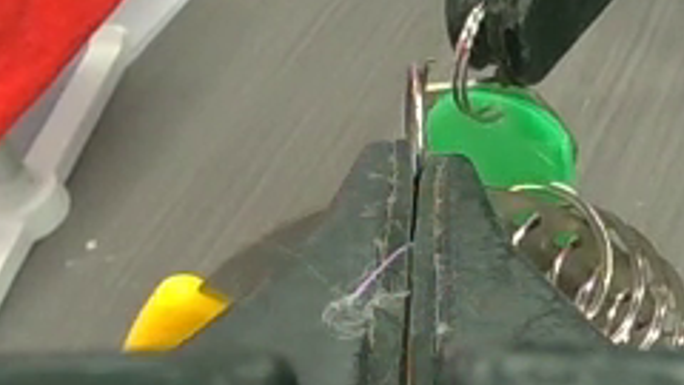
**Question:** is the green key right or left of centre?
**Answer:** Right

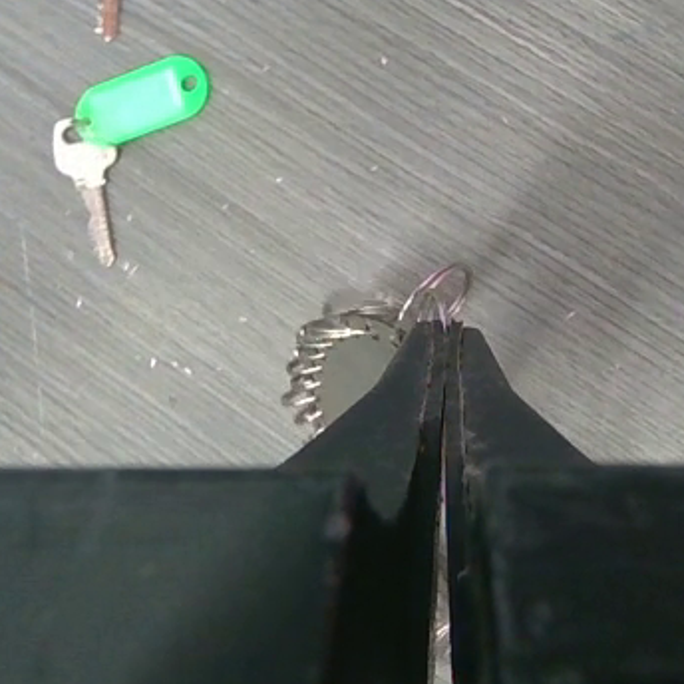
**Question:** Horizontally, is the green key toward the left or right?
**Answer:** Left

